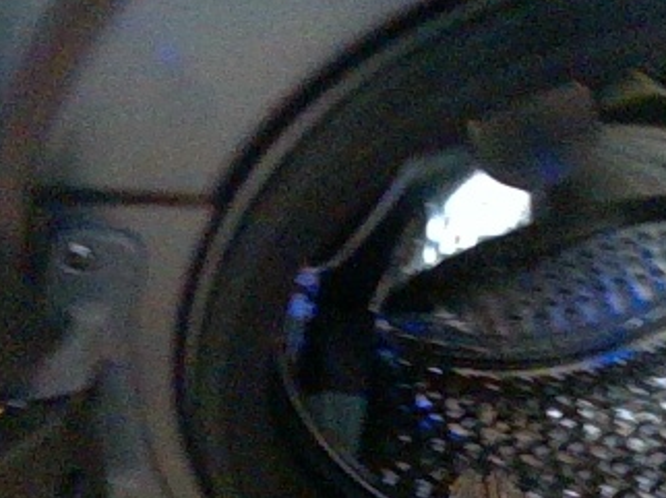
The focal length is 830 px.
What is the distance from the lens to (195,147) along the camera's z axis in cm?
27.2

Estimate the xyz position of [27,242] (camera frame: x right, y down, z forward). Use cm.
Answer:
(-10.3, -0.1, 29.0)

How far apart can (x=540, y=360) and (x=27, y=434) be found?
1.974 feet

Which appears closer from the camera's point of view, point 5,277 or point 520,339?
point 5,277

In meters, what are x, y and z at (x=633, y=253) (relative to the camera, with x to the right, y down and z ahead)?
(0.283, 0.004, 0.762)

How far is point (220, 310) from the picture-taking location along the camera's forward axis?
0.304 metres

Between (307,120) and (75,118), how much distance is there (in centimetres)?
7.1

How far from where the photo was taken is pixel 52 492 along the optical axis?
11.45 inches

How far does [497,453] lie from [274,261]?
1.613 feet

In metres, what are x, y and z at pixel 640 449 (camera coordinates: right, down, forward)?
(0.262, 0.170, 0.674)

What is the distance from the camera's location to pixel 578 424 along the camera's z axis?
2.378 ft

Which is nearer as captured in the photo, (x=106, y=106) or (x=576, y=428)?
(x=106, y=106)

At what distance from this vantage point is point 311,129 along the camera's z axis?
26.6cm

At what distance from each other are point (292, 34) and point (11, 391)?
15.1cm

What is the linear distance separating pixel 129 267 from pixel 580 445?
52.6 centimetres

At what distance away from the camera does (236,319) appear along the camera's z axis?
1.007ft

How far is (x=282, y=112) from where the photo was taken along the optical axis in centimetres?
26.4

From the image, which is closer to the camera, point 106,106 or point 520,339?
point 106,106

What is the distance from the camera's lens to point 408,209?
758 mm

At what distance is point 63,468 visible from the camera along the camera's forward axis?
29.3 cm
